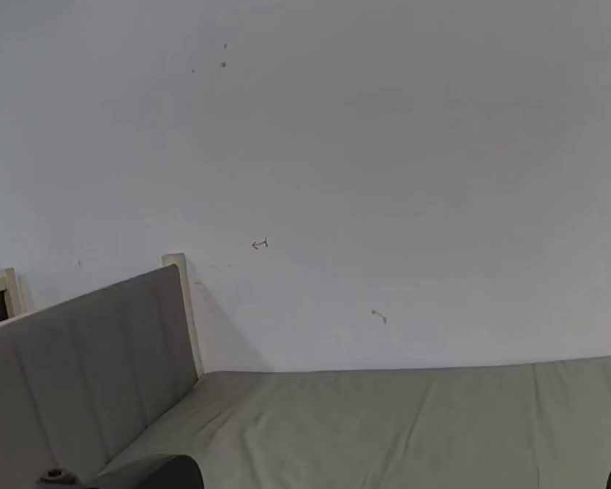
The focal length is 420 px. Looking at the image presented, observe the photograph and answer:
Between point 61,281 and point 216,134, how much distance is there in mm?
840

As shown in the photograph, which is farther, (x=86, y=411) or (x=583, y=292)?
(x=583, y=292)

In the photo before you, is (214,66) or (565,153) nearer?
(565,153)

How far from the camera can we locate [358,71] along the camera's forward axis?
3.556ft

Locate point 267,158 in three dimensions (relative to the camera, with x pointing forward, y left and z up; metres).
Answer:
(1.182, 0.113, 0.244)

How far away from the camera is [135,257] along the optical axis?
4.387 feet

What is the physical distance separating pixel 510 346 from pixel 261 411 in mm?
714

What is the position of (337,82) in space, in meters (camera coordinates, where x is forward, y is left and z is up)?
(1.103, -0.074, 0.449)

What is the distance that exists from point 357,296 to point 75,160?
109.9 centimetres

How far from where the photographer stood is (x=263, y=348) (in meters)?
1.26

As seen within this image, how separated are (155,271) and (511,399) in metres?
0.99

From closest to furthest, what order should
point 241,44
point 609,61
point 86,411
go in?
point 86,411 → point 609,61 → point 241,44

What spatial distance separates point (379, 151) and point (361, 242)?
25.5 cm

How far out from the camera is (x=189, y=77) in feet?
4.00

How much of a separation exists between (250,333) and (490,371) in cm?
71.9

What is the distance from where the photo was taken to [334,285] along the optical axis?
3.852ft

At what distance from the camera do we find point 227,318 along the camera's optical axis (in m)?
1.27

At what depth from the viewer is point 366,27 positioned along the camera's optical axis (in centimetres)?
106.3

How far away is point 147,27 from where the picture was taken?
1243 mm

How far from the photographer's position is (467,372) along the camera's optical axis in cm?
105.5

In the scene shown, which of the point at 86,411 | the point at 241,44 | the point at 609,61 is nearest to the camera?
the point at 86,411

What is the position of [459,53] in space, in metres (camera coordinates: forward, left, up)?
(1.003, -0.390, 0.529)

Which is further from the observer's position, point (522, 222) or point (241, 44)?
point (241, 44)
